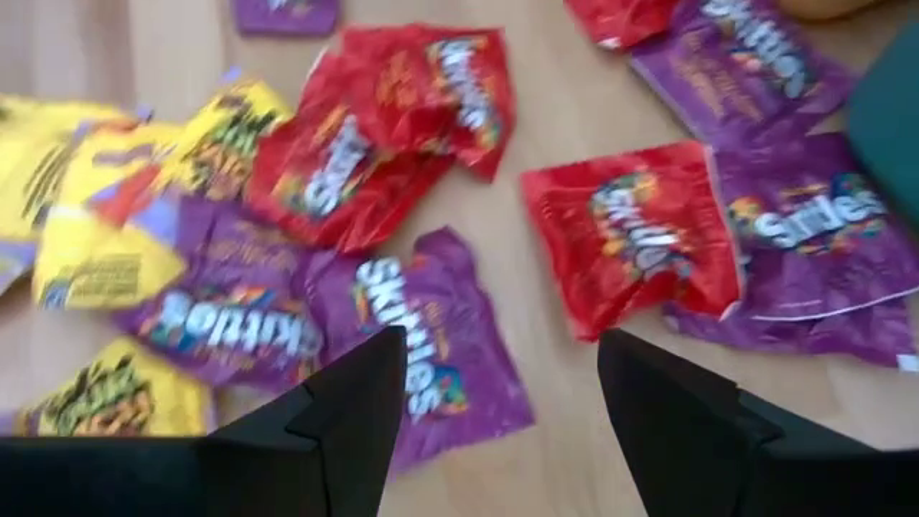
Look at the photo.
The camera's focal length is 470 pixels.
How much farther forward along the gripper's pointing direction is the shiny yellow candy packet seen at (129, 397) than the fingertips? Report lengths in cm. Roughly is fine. 3 cm forward.
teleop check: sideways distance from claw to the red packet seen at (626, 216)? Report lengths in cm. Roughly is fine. Around 5 cm right.
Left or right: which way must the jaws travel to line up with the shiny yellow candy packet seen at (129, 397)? Left, that's it.
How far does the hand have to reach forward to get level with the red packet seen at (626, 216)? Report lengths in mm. 69 mm forward.
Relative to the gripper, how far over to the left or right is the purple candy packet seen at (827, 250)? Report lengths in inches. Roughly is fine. 5 in right, roughly.
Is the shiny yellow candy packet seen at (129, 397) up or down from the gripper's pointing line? It's down in the gripper's frame.
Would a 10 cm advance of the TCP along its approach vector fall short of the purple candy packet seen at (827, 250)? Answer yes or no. No
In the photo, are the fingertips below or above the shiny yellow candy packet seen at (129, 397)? The fingertips appear above the shiny yellow candy packet seen at (129, 397) in the photo.
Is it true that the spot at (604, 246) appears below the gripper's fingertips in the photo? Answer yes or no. No.
